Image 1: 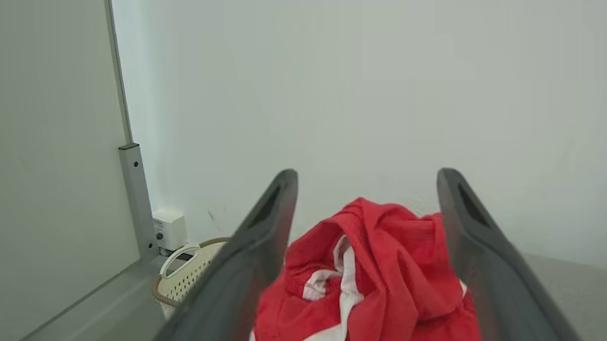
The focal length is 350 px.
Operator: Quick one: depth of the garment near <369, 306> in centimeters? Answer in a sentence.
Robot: In camera coordinates, the garment near <369, 306> has a depth of 23.6 cm.
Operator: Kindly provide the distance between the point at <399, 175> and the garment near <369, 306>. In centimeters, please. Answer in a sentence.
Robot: The garment near <369, 306> lies at a distance from the point at <399, 175> of about 42.3 cm.
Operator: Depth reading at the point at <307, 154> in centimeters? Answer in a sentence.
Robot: The depth at the point at <307, 154> is 71.5 cm.
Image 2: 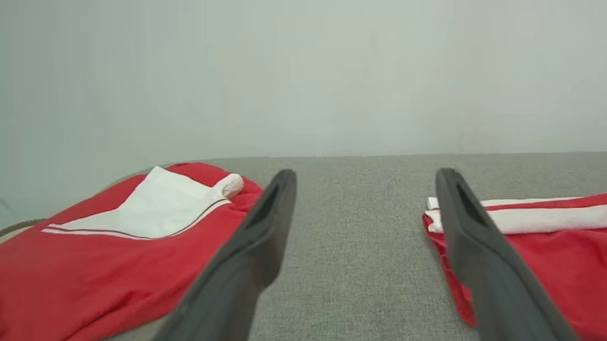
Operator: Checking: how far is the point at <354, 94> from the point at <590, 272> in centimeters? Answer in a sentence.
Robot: The point at <354, 94> and the point at <590, 272> sit about 43.4 cm from each other.
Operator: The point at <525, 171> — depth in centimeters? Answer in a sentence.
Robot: The distance between the camera and the point at <525, 171> comes out to 36.0 cm.
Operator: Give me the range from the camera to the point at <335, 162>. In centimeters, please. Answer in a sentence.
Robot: The picture puts the point at <335, 162> at a depth of 44.0 cm.
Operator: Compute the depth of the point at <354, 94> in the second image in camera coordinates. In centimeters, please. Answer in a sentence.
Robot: The distance from the camera to the point at <354, 94> in the second image is 57.5 cm.
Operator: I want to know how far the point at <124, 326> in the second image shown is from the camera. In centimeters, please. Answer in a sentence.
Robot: The point at <124, 326> in the second image shown has a depth from the camera of 23.6 cm.
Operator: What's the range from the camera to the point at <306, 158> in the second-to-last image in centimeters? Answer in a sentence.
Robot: From where the picture was taken, the point at <306, 158> in the second-to-last image is about 71.8 cm away.
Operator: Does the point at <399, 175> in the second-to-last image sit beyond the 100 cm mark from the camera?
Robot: nope
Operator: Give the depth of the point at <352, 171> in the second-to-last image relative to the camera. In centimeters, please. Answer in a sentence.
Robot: The point at <352, 171> in the second-to-last image sits 67.5 cm from the camera.
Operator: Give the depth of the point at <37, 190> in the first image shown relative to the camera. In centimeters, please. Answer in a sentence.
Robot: In camera coordinates, the point at <37, 190> in the first image shown has a depth of 68.4 cm.
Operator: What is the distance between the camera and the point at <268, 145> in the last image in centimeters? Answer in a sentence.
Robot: Seen from the camera, the point at <268, 145> in the last image lies at a depth of 63.4 cm.
